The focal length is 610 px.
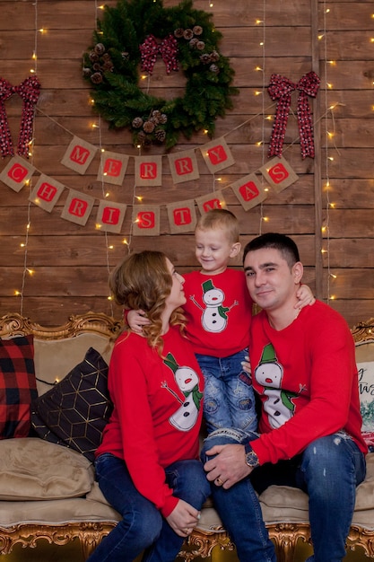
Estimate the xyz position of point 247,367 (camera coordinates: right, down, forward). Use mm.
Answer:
(230, 331, 2346)

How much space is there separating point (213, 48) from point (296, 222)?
101cm

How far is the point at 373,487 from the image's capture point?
80.5 inches

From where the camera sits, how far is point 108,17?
10.5 feet

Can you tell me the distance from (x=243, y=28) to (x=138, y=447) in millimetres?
2398

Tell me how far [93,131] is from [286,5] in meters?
1.25

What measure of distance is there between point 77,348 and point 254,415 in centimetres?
98

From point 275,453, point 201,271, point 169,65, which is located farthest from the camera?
point 169,65

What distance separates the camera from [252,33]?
131 inches

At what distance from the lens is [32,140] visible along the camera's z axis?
133 inches

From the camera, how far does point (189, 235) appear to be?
3326mm

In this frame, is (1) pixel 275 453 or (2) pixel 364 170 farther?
(2) pixel 364 170

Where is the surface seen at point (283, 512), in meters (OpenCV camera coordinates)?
(0.32, 0.77, 2.04)

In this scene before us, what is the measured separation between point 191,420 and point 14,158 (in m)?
1.96

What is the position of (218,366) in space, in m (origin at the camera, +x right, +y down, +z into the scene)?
(0.12, 0.34, 2.40)

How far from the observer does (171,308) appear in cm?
217

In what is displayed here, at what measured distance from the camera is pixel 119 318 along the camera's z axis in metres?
3.33

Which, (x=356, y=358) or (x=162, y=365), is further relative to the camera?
(x=356, y=358)

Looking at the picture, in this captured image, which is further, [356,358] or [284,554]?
[356,358]

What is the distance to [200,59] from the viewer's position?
10.4ft

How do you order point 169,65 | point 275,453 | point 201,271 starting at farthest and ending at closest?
point 169,65 → point 201,271 → point 275,453

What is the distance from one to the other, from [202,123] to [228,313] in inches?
48.7

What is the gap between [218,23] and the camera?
3.31 m
